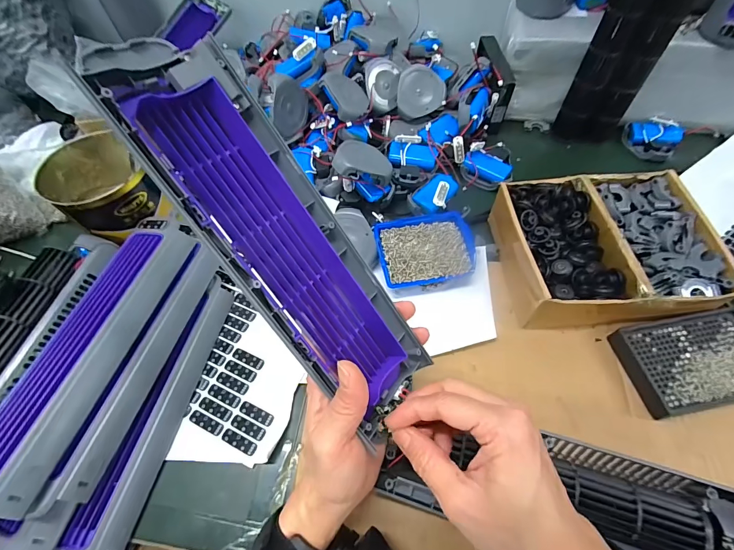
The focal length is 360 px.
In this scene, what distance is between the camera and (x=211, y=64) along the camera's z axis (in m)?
0.21

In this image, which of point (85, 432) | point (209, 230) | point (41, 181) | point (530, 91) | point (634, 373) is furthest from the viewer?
point (530, 91)

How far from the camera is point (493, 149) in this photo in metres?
0.54

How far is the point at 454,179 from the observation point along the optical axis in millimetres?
482

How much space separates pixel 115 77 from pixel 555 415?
441mm

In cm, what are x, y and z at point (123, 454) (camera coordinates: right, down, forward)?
(-22.0, 16.2, 32.4)

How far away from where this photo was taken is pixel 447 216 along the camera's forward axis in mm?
440

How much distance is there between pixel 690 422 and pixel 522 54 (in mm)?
505

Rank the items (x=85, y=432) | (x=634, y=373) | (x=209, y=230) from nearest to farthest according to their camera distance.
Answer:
(x=209, y=230) → (x=85, y=432) → (x=634, y=373)

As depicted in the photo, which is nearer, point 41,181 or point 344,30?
point 41,181

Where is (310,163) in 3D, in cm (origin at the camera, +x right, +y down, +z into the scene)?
(-7.8, -15.2, 48.8)

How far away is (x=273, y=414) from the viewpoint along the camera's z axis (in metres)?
0.36

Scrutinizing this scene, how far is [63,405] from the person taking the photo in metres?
0.30

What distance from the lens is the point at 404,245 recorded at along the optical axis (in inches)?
16.88

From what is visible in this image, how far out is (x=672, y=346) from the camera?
1.220ft

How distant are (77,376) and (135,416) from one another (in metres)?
0.06

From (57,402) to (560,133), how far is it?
69.1 cm

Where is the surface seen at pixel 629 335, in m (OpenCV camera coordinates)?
(0.279, 0.064, 0.380)

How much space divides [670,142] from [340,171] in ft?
1.61

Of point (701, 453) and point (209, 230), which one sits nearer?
point (209, 230)

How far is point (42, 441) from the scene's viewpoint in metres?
0.28

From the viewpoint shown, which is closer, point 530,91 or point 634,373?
point 634,373

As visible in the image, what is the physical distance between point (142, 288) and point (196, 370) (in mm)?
103
